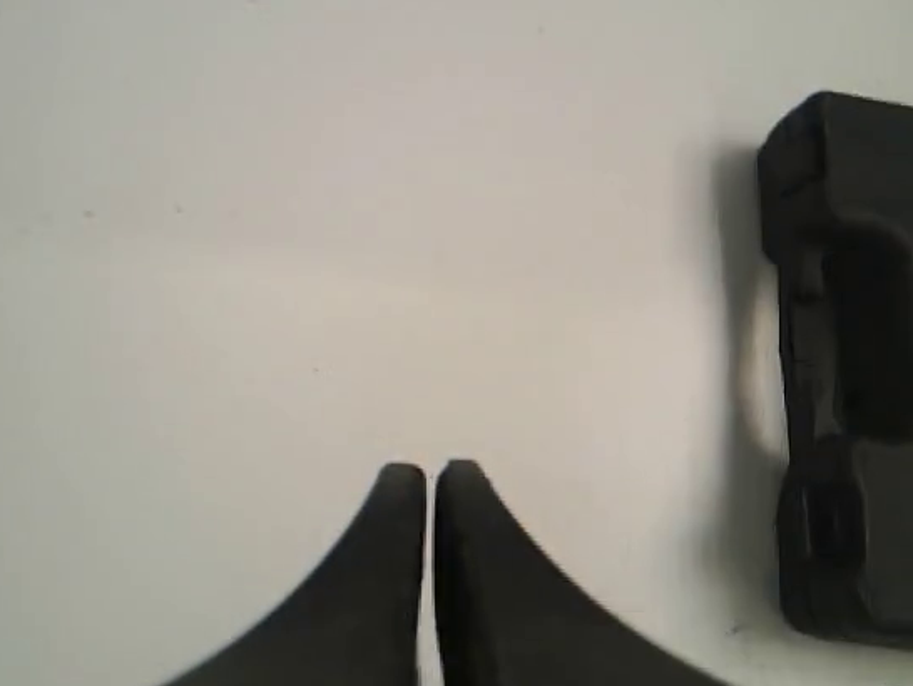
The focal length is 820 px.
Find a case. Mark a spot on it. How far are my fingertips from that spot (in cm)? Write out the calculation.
Where the fingertips would meet: at (440, 553), depth: about 12.0 cm
Case: at (867, 372), depth: about 38.9 cm
Forward = object depth - fingertip depth = 38.9 - 12.0 = 26.9 cm
Right of the fingertips: about 20.3 cm
Down from the fingertips: about -1.4 cm
Distance = sqrt(forward^2 + right^2 + down^2) = sqrt(26.9^2 + 20.3^2 + (-1.4)^2) = 33.7 cm
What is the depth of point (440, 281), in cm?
41.7
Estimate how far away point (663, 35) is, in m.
0.489
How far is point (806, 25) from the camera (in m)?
0.505
